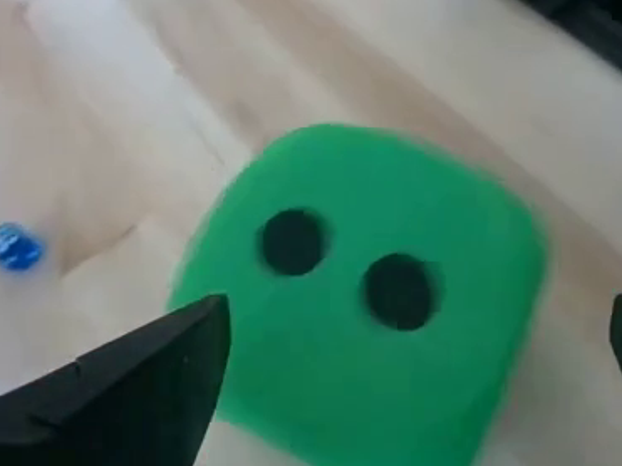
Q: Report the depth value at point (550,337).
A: The estimated depth of point (550,337) from the camera is 7.1 inches.
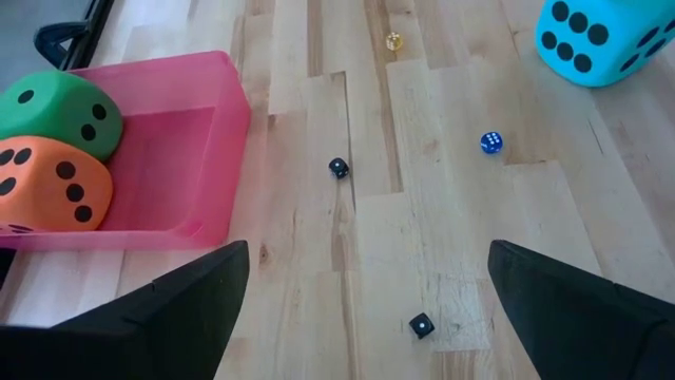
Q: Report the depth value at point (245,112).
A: The estimated depth of point (245,112) from the camera is 14.2 inches.
